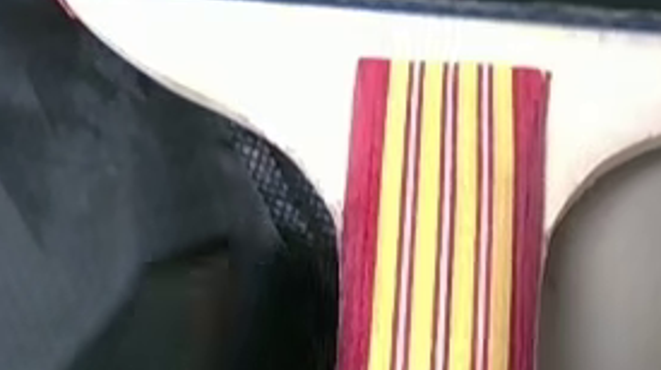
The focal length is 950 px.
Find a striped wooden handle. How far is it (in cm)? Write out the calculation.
Pixel: (441, 368)
Opposite edges: (340, 349), (532, 354)
Span in pixels = √((532 - 340)² + (354 - 349)²) = 192 px
Actual span ≈ 2.5 cm
Depth = focal length × actual span / span in pixels = 950 × 2.5 / 192 = 12.4 cm
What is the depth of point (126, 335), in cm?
10.3
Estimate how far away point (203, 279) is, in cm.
11.6
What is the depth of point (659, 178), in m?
0.15
